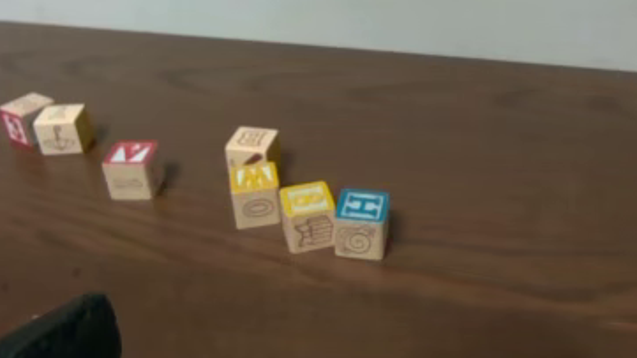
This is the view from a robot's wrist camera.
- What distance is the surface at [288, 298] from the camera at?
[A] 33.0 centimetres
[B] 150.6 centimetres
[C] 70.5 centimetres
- [A] 33.0 centimetres
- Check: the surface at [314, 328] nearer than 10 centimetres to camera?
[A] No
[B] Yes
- [A] No
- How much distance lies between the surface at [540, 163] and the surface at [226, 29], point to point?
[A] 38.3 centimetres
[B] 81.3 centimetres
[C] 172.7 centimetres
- [A] 38.3 centimetres
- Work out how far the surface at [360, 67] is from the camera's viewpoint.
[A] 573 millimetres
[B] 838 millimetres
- [A] 573 millimetres
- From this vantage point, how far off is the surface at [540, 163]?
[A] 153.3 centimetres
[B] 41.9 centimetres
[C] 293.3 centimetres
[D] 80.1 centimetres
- [B] 41.9 centimetres
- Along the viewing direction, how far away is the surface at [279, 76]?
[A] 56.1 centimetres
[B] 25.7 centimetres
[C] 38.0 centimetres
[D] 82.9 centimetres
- [A] 56.1 centimetres
